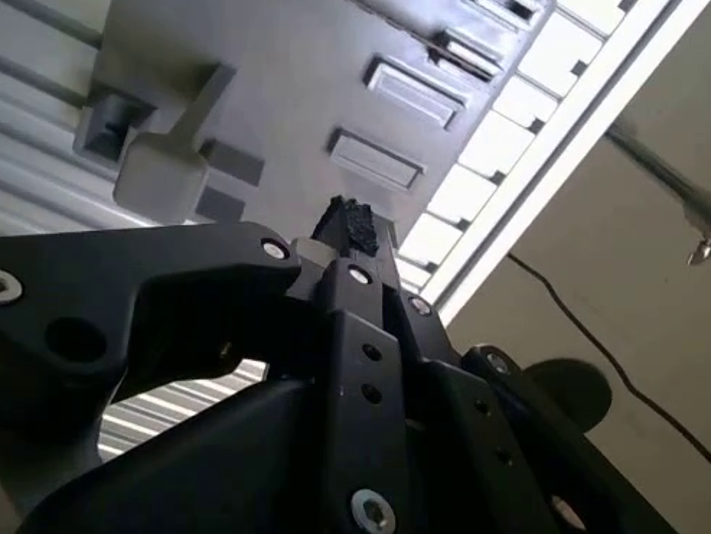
[request] Please determine how far apart the grey tray at pixel [307, 74] and point [163, 263] are. Report lengths in mm. Return JSON.
[reply] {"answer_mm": 262}
[request] Ranking the grey tray at pixel [307, 74] and point [20, 371] by distance from the camera, which comes out farther? Return JSON.
[reply] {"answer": "grey tray at pixel [307, 74]"}
[request] From where the camera is, is point [587, 355] the more distant one compared to point [690, 495]? Return JSON.
[reply] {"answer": false}
